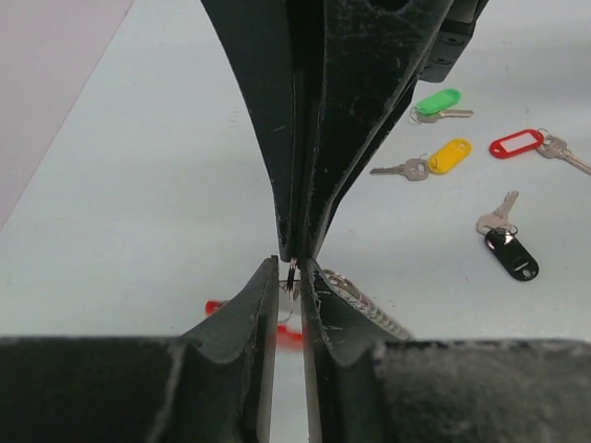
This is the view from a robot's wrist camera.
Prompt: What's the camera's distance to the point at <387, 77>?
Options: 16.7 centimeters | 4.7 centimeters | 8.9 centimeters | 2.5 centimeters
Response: 8.9 centimeters

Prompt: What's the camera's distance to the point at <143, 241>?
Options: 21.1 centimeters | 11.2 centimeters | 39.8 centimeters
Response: 39.8 centimeters

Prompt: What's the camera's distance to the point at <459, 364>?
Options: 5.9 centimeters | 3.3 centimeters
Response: 3.3 centimeters

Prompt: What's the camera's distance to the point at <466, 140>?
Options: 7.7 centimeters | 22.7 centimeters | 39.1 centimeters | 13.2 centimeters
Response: 39.1 centimeters

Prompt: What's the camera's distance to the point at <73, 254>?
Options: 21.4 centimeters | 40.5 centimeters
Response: 40.5 centimeters

